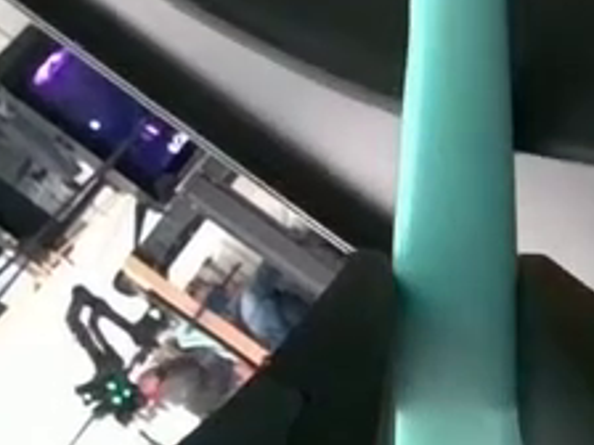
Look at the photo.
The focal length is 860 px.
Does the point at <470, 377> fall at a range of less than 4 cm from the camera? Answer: nope
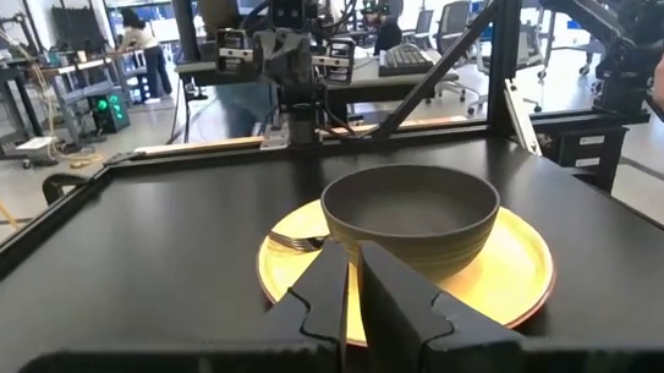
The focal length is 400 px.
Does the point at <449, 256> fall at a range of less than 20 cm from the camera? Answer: nope
